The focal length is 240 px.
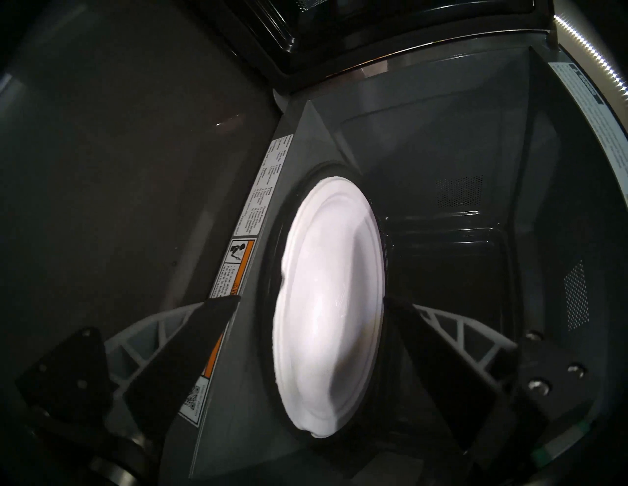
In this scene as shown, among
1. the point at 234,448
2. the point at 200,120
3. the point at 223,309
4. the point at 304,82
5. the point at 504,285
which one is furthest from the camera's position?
the point at 504,285

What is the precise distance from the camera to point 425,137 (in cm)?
26.9

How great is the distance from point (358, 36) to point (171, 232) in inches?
9.10

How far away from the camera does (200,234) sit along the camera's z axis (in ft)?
0.621

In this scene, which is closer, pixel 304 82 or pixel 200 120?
pixel 200 120

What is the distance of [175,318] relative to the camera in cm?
8.1

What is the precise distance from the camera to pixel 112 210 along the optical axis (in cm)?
13.4

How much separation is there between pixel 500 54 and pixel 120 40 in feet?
0.996

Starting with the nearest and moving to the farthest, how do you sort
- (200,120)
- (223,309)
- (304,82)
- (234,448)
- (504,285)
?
(223,309), (234,448), (200,120), (304,82), (504,285)

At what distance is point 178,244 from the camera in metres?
0.172

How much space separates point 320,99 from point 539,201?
0.290m

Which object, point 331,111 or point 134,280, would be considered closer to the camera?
point 134,280

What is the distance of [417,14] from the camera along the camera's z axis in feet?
0.529

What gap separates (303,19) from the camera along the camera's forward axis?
0.191 meters

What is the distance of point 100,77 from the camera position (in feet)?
0.392

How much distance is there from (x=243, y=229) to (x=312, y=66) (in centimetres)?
17.8

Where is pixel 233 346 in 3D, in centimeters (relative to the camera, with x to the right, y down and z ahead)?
(-5.3, 7.4, 15.6)

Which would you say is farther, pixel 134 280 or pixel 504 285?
pixel 504 285

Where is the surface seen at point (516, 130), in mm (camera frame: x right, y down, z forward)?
(224, -116, 219)

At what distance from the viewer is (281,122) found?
259 mm

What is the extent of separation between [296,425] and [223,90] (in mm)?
289

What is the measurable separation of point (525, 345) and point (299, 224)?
14.4cm

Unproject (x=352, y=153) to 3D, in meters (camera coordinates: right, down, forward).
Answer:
(0.057, -0.114, 0.318)
